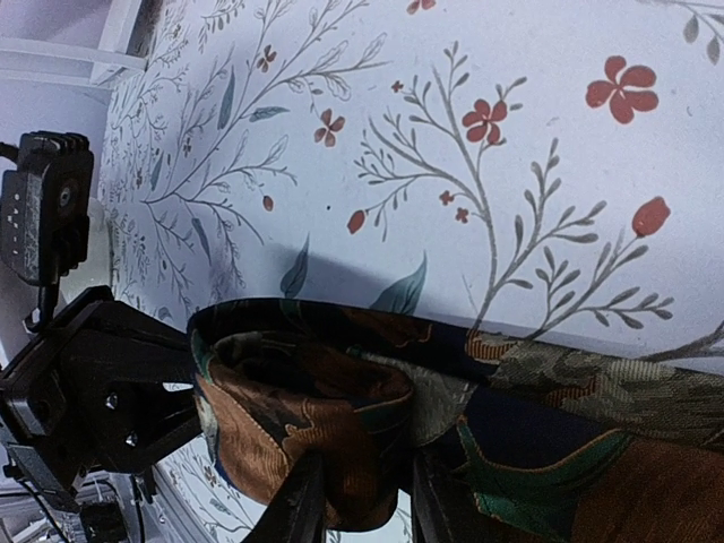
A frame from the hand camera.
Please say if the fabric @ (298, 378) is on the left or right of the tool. left
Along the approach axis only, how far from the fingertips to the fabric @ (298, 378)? 2.0 centimeters
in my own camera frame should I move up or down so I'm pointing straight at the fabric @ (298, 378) up
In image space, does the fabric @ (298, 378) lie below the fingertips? no
